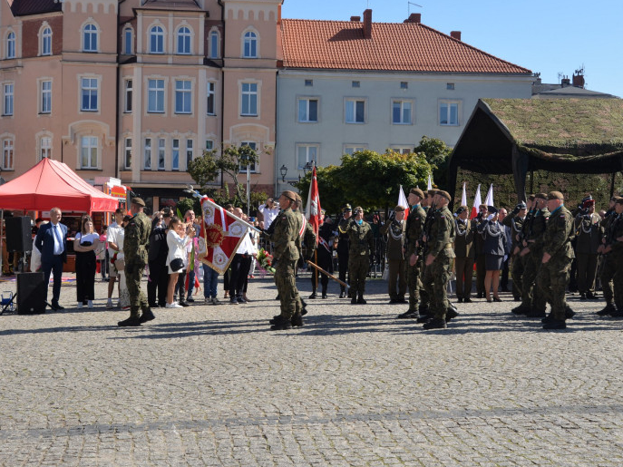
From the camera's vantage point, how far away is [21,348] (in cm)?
1070

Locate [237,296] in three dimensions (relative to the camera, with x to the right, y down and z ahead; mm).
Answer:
(-1491, 1252, 17260)

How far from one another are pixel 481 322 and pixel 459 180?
43.7 feet

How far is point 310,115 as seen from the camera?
5322cm

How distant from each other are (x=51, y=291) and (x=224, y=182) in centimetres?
2742

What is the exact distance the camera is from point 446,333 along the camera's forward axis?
11.9m

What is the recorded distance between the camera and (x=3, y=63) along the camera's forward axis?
53.8 meters

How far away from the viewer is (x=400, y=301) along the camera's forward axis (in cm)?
1684

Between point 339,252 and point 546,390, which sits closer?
point 546,390

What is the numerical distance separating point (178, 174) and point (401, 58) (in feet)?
53.2

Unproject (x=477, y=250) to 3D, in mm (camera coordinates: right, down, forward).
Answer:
(3329, 343, 17288)

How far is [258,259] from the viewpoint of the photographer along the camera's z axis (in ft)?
58.4

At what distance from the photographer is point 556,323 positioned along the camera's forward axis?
487 inches

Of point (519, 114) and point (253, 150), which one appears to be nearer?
point (519, 114)

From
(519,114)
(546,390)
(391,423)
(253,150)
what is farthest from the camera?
(253,150)

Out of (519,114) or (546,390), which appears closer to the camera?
(546,390)

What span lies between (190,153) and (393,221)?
118ft

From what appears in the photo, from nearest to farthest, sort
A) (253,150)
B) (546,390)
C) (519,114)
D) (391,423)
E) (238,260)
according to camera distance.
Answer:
(391,423)
(546,390)
(238,260)
(519,114)
(253,150)

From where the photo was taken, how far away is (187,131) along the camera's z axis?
51.3 metres

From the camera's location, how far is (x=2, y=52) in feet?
178

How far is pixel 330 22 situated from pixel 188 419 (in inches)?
2112

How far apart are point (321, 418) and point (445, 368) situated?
8.30 feet

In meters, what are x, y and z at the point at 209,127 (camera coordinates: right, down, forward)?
(-6.16, -6.43, 51.85)
